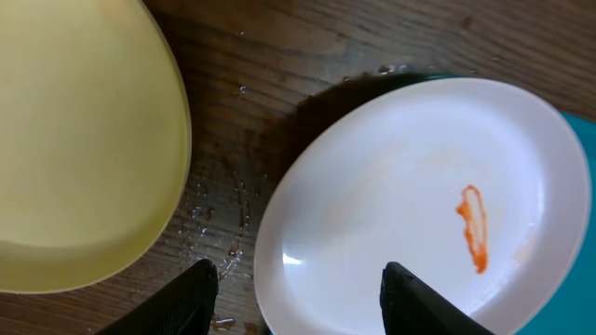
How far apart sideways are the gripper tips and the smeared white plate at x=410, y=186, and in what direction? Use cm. 6.3 centimetres right
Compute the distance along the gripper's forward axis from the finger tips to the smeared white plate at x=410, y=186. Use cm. approx. 7.7 centimetres
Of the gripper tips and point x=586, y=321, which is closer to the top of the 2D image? the gripper tips
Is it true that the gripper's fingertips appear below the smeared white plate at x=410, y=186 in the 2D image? yes
